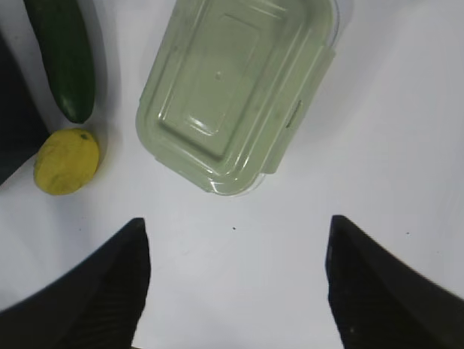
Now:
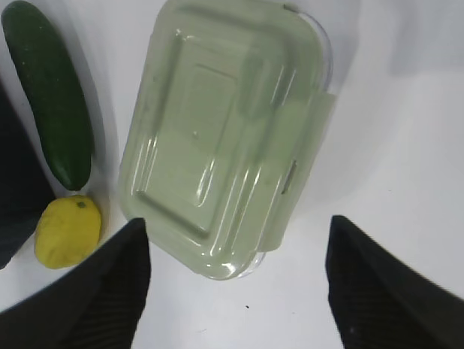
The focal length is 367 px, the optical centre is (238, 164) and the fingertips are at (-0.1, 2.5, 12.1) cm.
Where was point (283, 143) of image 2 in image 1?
[294, 86]
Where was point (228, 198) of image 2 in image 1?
[242, 129]
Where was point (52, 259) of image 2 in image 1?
[54, 186]
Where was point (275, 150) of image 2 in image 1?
[286, 91]
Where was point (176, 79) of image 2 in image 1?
[205, 24]
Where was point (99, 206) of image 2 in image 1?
[98, 141]
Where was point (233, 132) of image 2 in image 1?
[253, 74]
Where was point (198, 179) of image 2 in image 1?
[217, 111]
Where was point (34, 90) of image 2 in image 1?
[45, 24]
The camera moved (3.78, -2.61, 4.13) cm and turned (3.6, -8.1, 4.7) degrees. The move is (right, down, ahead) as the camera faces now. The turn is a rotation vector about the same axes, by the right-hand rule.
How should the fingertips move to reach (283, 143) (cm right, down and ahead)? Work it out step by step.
In image 1: (294, 86)
Lens distortion: small
Corrected for the turn = (294, 86) rotated by (-3.6, 8.1, -4.7) degrees = (342, 101)
Shift in x = 342 - 283 = 59 px
Pixels from centre = 342 - 238 = 104 px
Depth = (focal length * move right - pixels from centre * move ahead) / shift = (367 * 3.78 - 104 * 4.13) / 59 = (1387.26 - 429.52) / 59 = 957.74 / 59 = 16.2 cm
Right of the camera = (x - centre x) * depth / focal length = (283 - 238) * 16.2 / 367 = 2.0 cm
Down from the camera = (y - centre y) * depth / focal length = (143 - 164) * 16.2 / 367 = -0.9 cm
Offset = (right, down, depth) - fingertips = (2.0, -0.9, 16.2) - (-0.1, 2.5, 12.1) = (2.1, -3.4, 4.1) cm
Between the fingers? no
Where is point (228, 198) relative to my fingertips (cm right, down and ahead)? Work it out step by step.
In image 1: (242, 129)
Lens distortion: small
Corrected for the turn = (242, 129) rotated by (-3.6, 8.1, -4.7) degrees = (292, 150)
Shift in x = 292 - 228 = 64 px
Pixels from centre = 292 - 238 = 54 px
Depth = (focal length * move right - pixels from centre * move ahead) / shift = (367 * 3.78 - 54 * 4.13) / 64 = (1387.26 - 223.02) / 64 = 1164.24 / 64 = 18.2 cm
Right of the camera = (x - centre x) * depth / focal length = (228 - 238) * 18.2 / 367 = -0.5 cm
Down from the camera = (y - centre y) * depth / focal length = (198 - 164) * 18.2 / 367 = 1.7 cm
Offset = (right, down, depth) - fingertips = (-0.5, 1.7, 18.2) - (-0.1, 2.5, 12.1) = (-0.4, -0.8, 6.1) cm
Between the fingers? no
